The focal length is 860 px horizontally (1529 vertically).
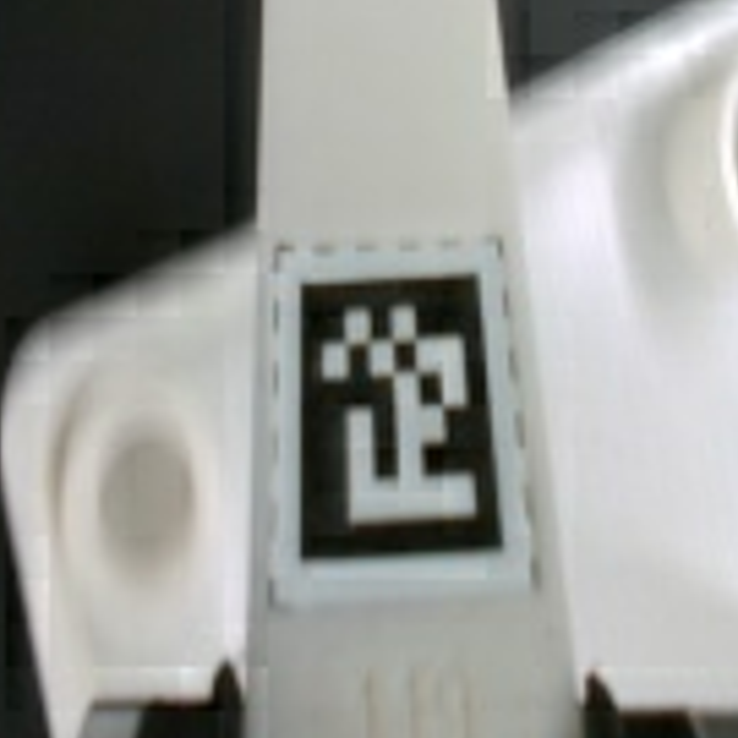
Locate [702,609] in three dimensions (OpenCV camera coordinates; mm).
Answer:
(91, 37, 239)

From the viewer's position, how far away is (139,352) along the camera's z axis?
7.59 inches

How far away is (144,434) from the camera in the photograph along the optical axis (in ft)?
0.627

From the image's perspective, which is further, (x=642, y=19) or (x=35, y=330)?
(x=642, y=19)

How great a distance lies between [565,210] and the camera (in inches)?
9.10

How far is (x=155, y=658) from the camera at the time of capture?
0.201 metres

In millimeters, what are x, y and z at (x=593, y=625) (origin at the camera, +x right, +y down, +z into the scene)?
(60, 39, 233)

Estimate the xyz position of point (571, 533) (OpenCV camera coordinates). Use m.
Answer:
(0.054, 0.025, 0.232)

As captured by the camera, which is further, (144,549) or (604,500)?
(604,500)

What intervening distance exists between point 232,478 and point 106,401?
3.8 centimetres

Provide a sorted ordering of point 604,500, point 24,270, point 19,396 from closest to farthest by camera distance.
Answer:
1. point 19,396
2. point 24,270
3. point 604,500

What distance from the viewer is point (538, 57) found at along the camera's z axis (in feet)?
0.765

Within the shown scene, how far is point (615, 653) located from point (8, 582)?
15.5 cm

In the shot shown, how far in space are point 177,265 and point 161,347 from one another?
0.074 ft

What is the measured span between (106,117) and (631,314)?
0.460ft

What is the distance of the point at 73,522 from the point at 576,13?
14.9 cm

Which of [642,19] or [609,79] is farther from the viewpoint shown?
[642,19]

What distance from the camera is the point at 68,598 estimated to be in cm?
18.6

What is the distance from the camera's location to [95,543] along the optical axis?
192 mm

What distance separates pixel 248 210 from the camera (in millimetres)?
218

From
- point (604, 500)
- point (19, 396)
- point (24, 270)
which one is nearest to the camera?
point (19, 396)

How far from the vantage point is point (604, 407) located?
0.766 ft
